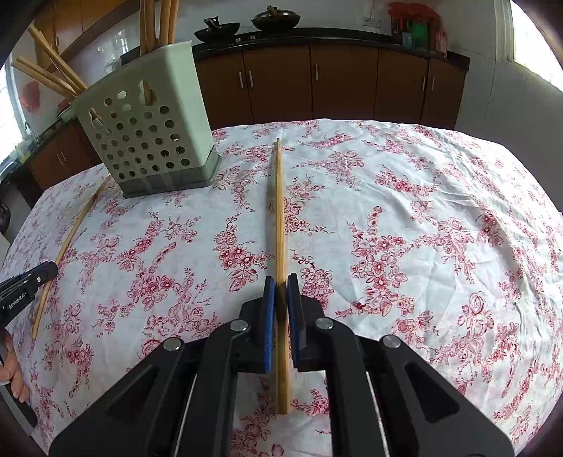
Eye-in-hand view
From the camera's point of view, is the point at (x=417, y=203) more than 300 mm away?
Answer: nope
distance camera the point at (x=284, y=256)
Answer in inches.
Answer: 5.8 in
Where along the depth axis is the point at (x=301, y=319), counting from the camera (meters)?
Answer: 0.083 m
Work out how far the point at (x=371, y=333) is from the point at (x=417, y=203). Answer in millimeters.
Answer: 129 mm
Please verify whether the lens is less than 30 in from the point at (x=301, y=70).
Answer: nope
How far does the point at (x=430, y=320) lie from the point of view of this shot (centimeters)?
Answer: 10.3 cm
